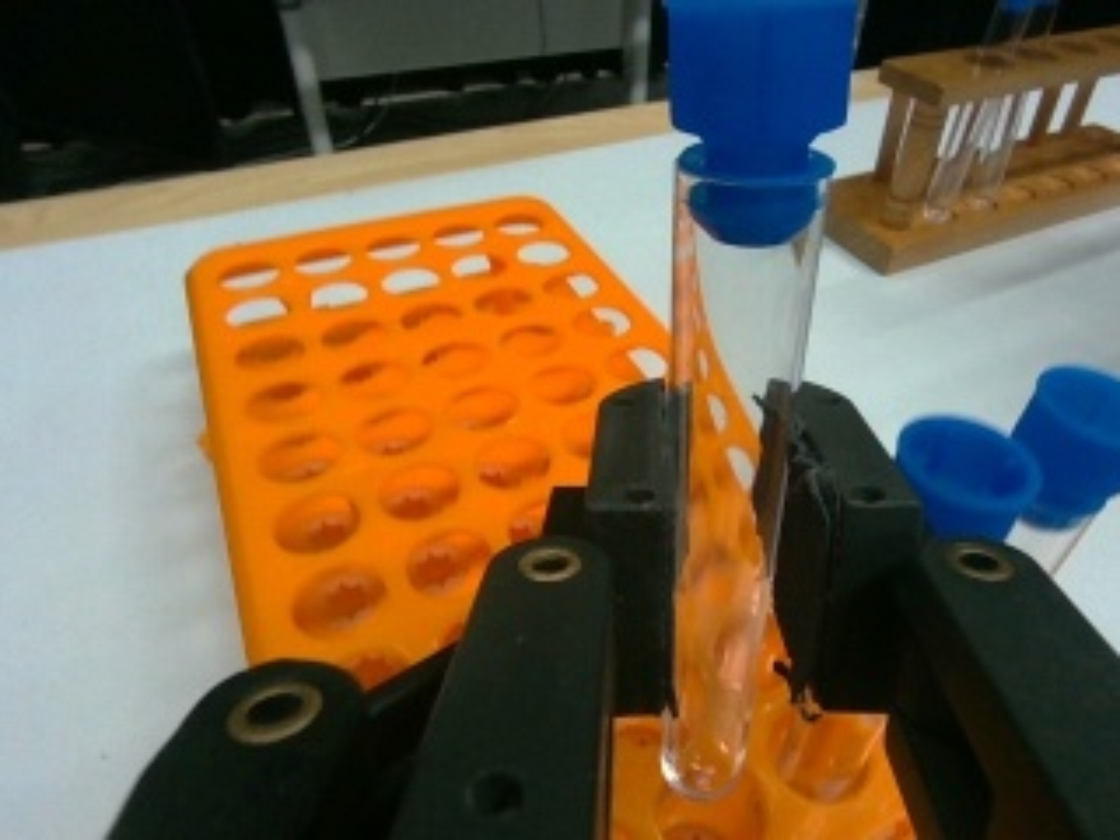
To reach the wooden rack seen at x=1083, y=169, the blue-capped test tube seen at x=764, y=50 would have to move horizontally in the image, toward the right.
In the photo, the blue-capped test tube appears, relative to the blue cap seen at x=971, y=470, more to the left.
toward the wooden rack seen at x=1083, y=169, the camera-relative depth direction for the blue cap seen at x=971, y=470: farther
